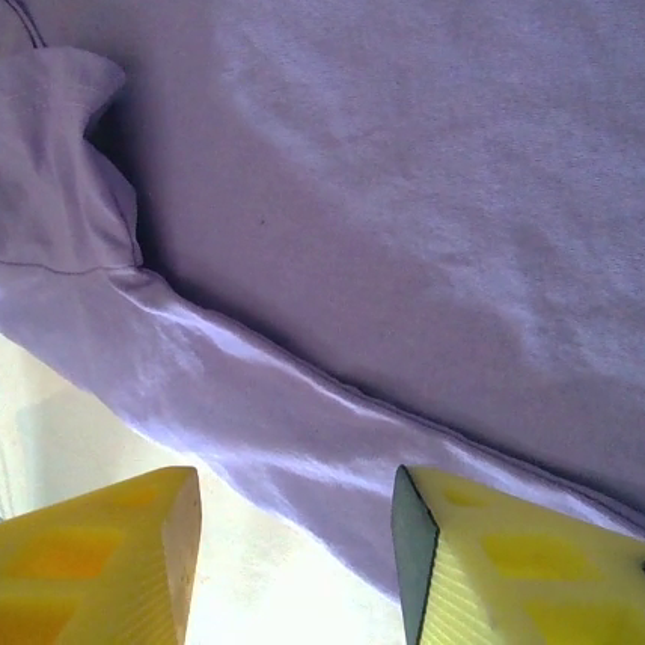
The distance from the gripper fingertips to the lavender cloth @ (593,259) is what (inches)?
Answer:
3.6 inches
